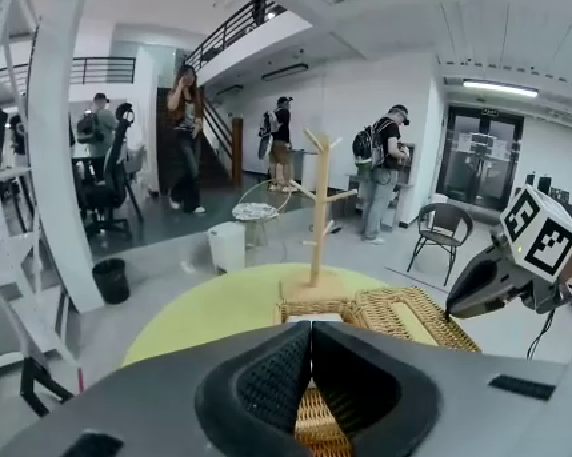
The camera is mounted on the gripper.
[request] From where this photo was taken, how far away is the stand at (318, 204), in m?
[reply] Close to 0.392 metres.
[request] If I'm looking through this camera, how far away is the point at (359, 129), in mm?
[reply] The depth is 2996 millimetres.
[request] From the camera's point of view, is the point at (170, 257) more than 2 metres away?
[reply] Nope.
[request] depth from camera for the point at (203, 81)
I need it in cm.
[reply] Approximately 396.6 centimetres.
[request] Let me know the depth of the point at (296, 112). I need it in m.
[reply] Maybe 3.783 metres.
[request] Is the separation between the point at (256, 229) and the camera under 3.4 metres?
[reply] Yep.
